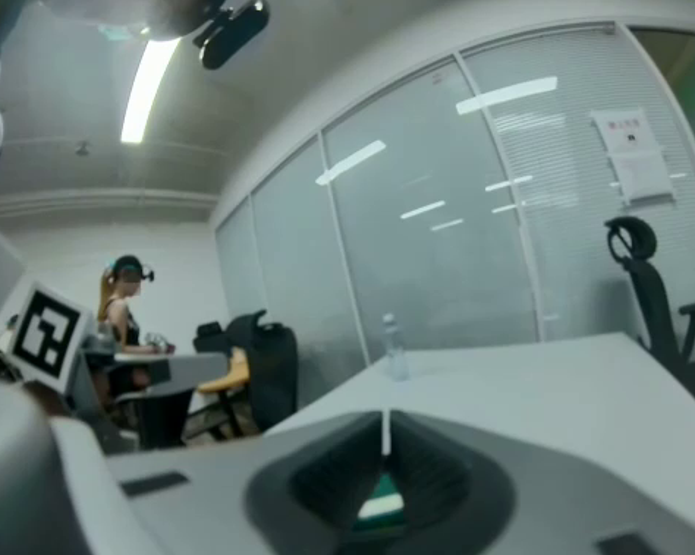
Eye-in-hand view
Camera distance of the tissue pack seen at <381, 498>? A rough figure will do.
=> I'd say 7 inches.
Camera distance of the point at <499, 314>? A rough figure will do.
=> I'd say 36 inches.
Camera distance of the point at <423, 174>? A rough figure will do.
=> I'd say 45 inches.
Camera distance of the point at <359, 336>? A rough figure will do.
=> I'd say 58 inches.
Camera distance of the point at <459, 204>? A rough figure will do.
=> I'd say 40 inches.
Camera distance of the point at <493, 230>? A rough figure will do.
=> I'd say 36 inches.
